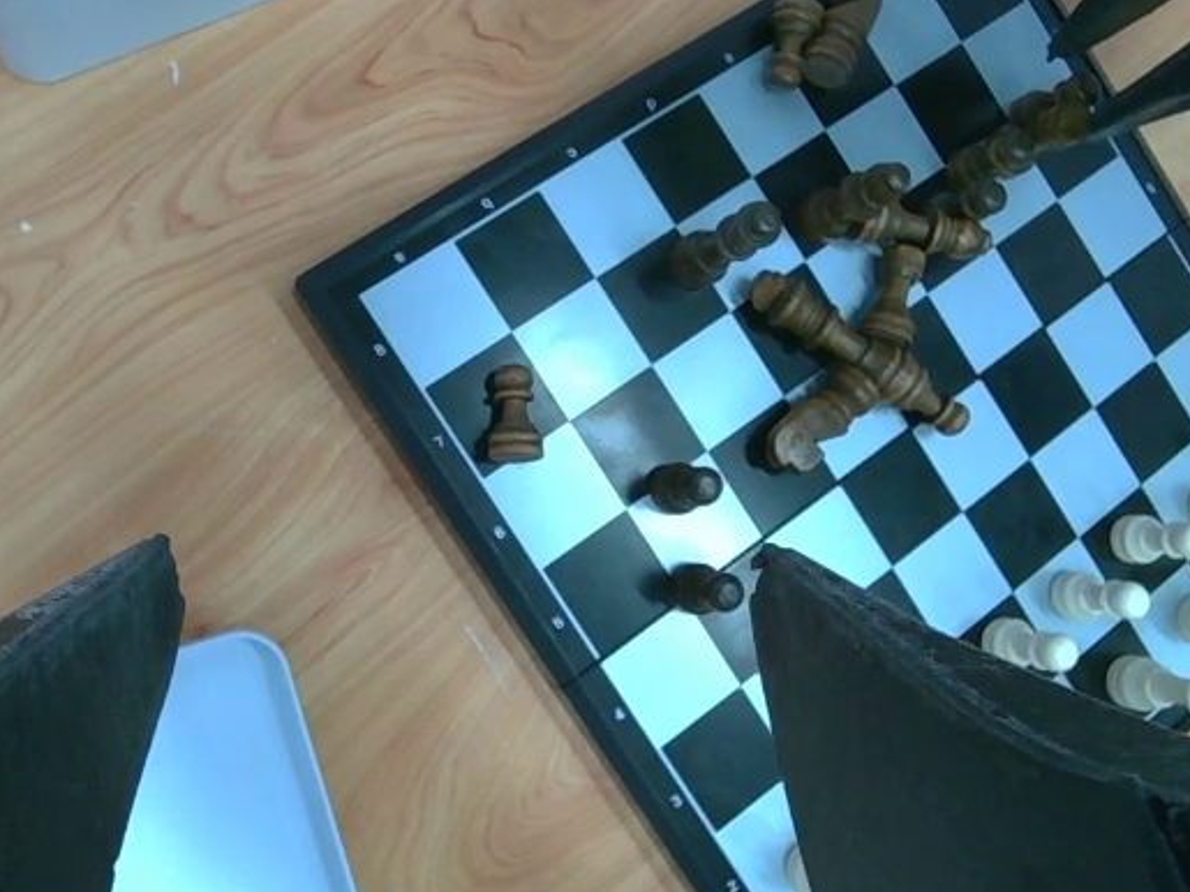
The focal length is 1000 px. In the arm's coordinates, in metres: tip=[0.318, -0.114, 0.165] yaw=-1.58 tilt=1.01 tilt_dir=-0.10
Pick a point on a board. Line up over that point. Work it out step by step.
Board: at (1094, 345)
Spot straight below the gripper: (386, 563)
Error right in the image ≈ 0.237 m
Error up in the image ≈ 0.077 m
Image right, in the arm's axes = (cos(yaw), sin(yaw)) = (cos(-1.58), sin(-1.58)) = (-0.009, -1.000)
Image up, in the arm's axes = (-sin(yaw), cos(yaw)) = (1.000, -0.009)
Move = error right × image right + error up × image up = 0.237 × (-0.009, -1.000) + 0.077 × (1.000, -0.009) = (0.075, -0.238) m
New position = tip + move = (0.318, -0.114) + (0.075, -0.238) = (0.393, -0.352) m
Distance to move = √(0.075² + (-0.238)²) = 0.250 m
Lined up to begin with (within 0.02 m)? 0.250 ≥ 0.02, so no
